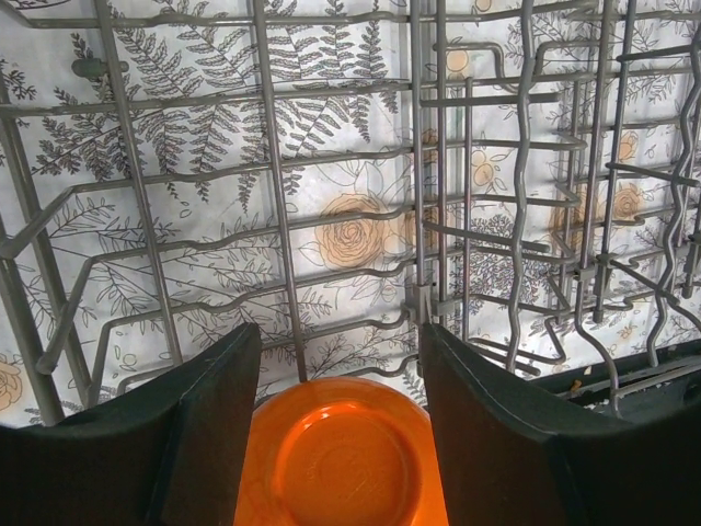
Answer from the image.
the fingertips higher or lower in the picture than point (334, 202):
lower
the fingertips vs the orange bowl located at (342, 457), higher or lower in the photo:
higher
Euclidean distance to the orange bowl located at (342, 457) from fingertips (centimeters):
5.5
